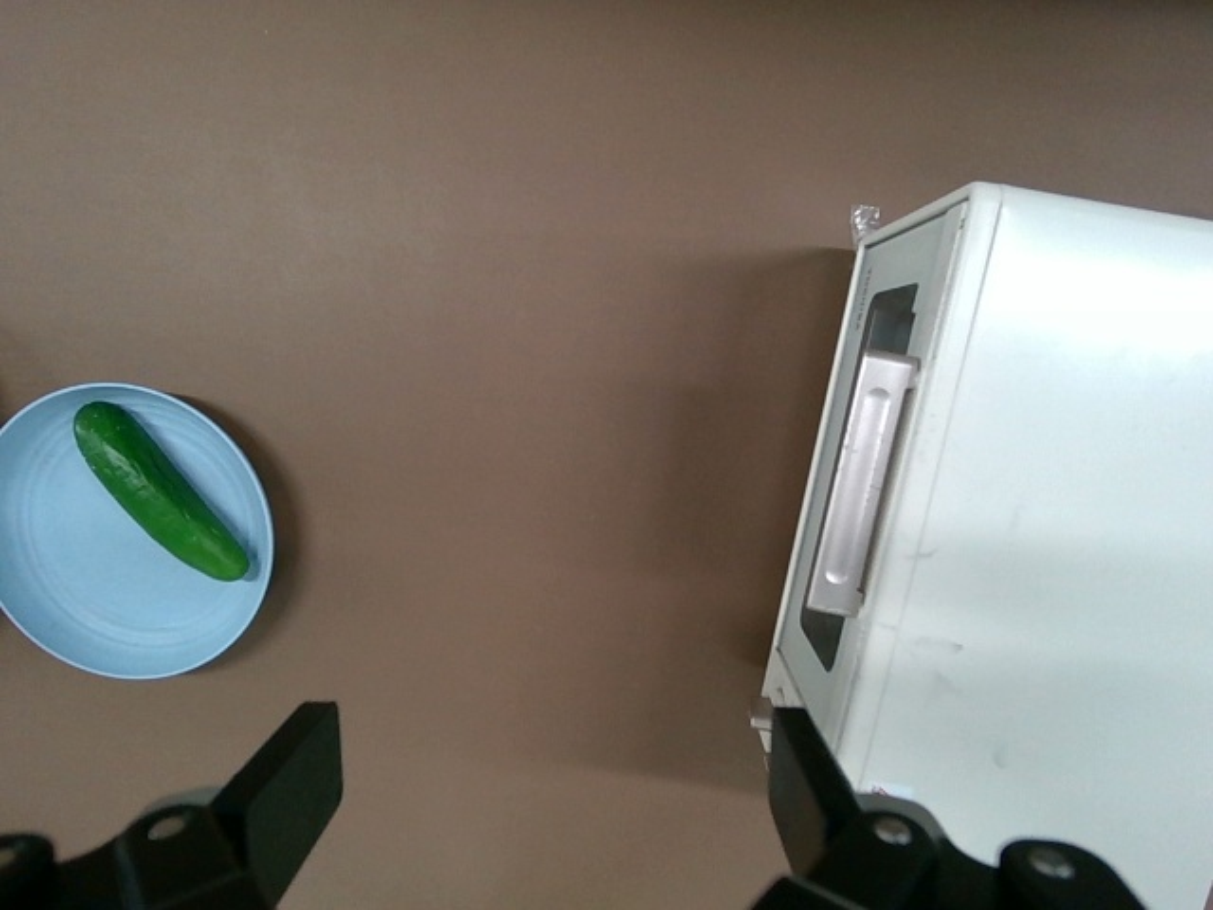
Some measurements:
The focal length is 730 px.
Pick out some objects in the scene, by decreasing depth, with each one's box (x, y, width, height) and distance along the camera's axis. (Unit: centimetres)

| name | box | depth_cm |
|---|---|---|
| light blue plate | [0, 383, 273, 296] | 56.3 |
| green cucumber | [74, 402, 176, 180] | 51.2 |
| white toaster oven | [762, 184, 451, 726] | 34.9 |

